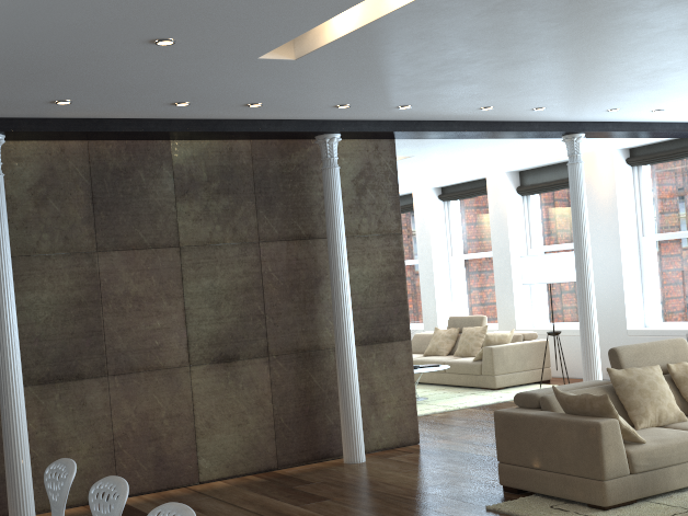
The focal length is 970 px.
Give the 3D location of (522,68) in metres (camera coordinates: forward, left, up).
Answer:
(7.05, -1.25, 1.33)

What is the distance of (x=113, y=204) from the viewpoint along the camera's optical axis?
777 cm

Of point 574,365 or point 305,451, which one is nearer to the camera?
point 305,451

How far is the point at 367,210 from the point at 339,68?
2.79 metres

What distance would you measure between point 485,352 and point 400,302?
3.93 m

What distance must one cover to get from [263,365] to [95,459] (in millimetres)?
1674

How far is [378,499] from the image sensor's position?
7.07 metres

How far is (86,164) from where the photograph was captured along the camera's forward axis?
7.68 m

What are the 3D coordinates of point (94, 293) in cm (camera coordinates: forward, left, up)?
(765, 199, -28)

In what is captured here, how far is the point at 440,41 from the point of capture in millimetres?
5970

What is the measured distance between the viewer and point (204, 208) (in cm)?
821

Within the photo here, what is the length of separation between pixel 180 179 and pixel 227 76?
196 centimetres

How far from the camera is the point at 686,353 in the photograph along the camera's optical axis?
7.76 metres

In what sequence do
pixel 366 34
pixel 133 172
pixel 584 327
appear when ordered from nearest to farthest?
1. pixel 366 34
2. pixel 133 172
3. pixel 584 327

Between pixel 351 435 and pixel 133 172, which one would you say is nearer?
pixel 133 172

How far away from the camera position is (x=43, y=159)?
7.49 meters

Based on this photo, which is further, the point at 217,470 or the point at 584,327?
the point at 584,327

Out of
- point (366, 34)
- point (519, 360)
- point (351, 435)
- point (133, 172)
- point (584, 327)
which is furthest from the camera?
point (519, 360)

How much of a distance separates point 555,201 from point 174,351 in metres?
7.81

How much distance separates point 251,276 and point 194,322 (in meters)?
0.67

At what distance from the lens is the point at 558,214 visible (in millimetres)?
14205

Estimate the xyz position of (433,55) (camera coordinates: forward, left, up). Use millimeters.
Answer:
(6333, -563, 1290)

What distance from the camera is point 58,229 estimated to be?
752 cm
